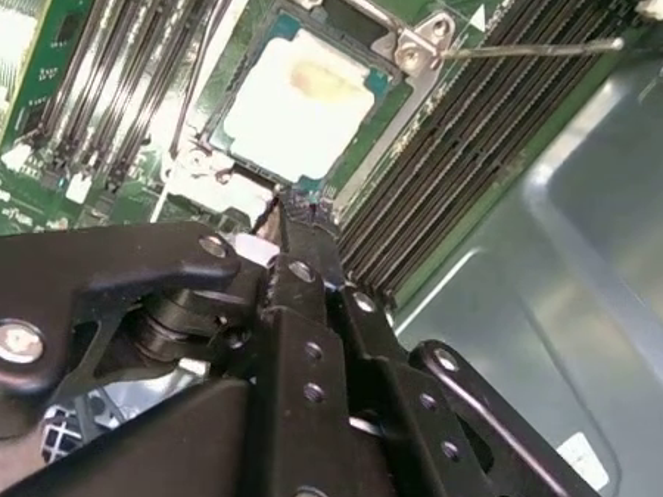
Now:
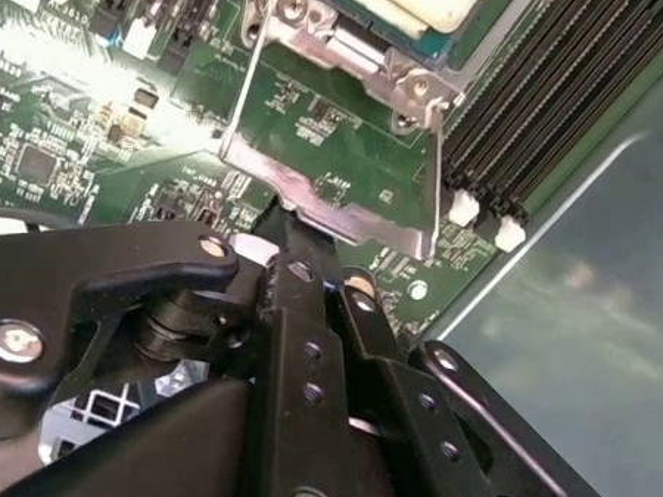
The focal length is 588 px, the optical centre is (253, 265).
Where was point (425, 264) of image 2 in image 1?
hidden
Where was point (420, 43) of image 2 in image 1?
[298, 184]
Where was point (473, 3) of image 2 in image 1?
[340, 153]
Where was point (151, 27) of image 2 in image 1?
[87, 179]
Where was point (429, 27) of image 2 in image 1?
[303, 175]
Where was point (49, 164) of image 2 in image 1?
hidden
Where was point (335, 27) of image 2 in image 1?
[231, 171]
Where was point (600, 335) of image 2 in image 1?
hidden
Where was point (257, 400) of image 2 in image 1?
on the gripper
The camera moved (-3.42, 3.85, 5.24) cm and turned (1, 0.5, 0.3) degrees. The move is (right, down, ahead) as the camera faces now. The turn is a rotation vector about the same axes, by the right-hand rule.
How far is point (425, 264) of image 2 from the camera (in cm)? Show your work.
Match in image 1: hidden, so can't triangulate
Estimated depth ~ 22.3 cm
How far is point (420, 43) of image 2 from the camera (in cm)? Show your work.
Match in image 1: (298, 184)
Lens distortion: small
Corrected for the turn = (298, 184) rotated by (-1, -0.5, -0.3) degrees = (292, 194)
Disparity in y = 194 - 43 = 151 px
Pixels from centre = 194 - 265 = -71 px
Depth = (focal length * move down - pixels from centre * move ahead) / disparity = (588 * 3.85 - (-71) * 5.24) / 151 = (2263.8 - (-372.04)) / 151 = 2635.84 / 151 = 17.5 cm
